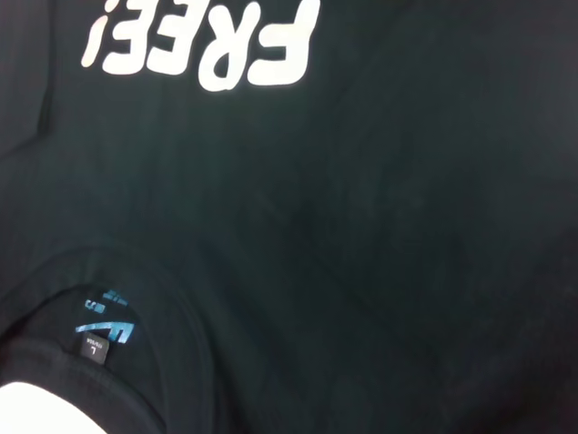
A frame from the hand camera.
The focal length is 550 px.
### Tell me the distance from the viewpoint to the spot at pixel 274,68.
About 27.6 cm.

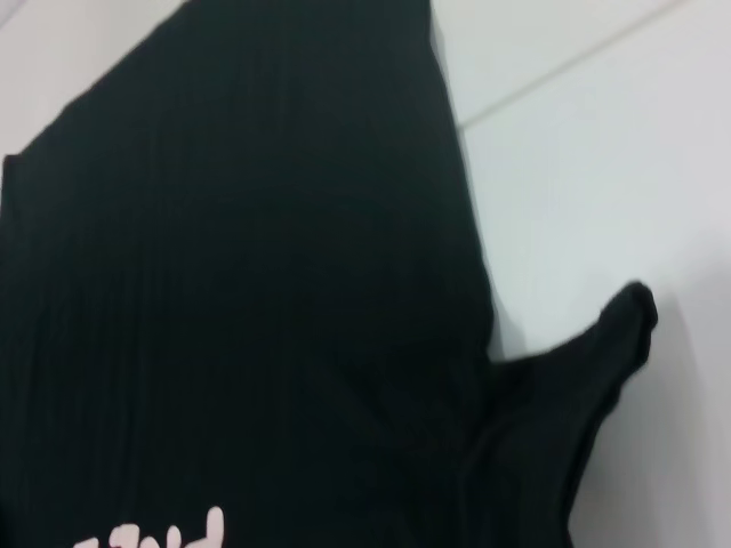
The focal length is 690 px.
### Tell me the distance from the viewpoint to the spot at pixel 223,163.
About 50.8 cm.

